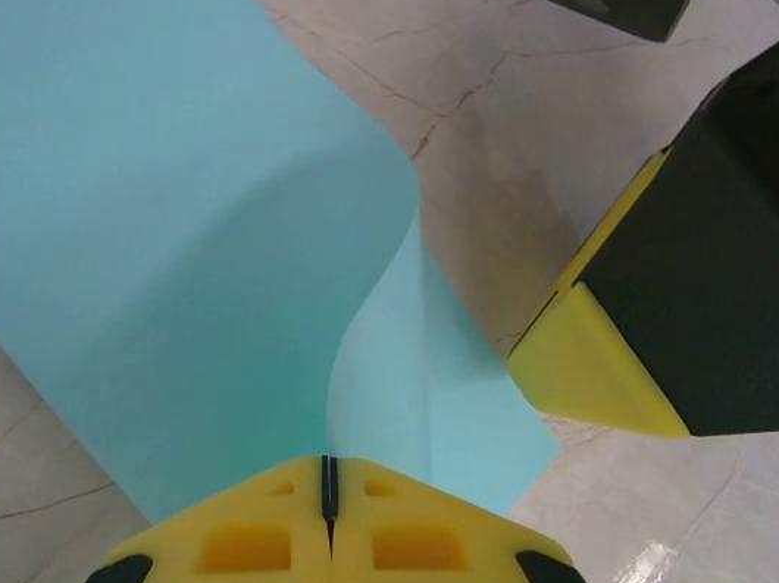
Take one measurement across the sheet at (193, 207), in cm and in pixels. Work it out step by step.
Physical size ≈ 9.9 cm
Edges: (15, 360), (335, 88)
Apparent size = √((335 - 15)² + (360 - 88)²) = 420 px
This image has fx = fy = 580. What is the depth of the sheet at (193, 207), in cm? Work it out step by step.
Depth = focal length · physical size / apparent size = 580 · 9.9 / 420 = 13.7 cm
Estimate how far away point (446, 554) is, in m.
0.069
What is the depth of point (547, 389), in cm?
13.1
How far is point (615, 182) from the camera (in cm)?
18.7
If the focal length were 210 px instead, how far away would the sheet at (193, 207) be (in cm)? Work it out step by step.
Depth = focal length · physical size / apparent size = 210 · 9.9 / 420 = 5.0 cm
